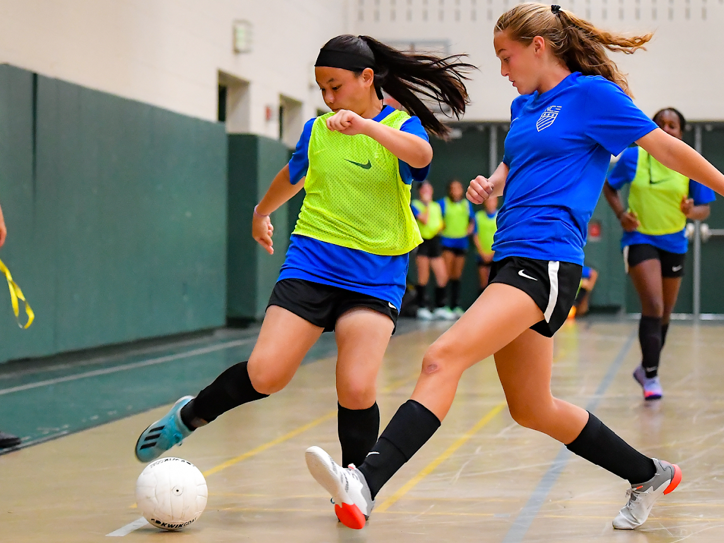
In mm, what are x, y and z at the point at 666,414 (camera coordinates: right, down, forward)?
(1905, 891, 13676)

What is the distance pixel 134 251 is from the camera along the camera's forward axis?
21207 millimetres

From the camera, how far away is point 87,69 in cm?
1997

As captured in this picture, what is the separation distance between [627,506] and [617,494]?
1275 mm

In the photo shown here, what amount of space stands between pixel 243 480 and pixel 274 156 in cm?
1875

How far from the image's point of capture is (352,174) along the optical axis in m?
7.80

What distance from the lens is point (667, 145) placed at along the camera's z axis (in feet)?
22.4

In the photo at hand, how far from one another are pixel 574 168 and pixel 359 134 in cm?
103

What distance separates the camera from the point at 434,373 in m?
6.54

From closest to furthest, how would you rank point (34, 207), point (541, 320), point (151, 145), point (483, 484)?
point (541, 320) → point (483, 484) → point (34, 207) → point (151, 145)

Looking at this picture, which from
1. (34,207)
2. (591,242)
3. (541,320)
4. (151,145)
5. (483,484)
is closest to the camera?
(541,320)

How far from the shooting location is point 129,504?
8591 millimetres

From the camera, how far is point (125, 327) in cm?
2085

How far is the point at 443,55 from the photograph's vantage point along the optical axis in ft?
110

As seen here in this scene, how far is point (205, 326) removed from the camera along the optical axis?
24714mm

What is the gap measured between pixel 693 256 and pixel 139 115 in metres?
16.6

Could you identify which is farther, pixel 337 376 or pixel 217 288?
pixel 217 288

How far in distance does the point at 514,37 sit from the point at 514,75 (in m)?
0.19

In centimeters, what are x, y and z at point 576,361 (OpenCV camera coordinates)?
(198, 83, 2023)

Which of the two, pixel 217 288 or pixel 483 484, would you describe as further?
pixel 217 288

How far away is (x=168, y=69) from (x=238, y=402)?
16.0 meters

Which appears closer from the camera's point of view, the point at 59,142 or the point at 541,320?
the point at 541,320

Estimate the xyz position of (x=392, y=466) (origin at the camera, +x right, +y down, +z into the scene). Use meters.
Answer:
(0.09, 0.57, 6.35)
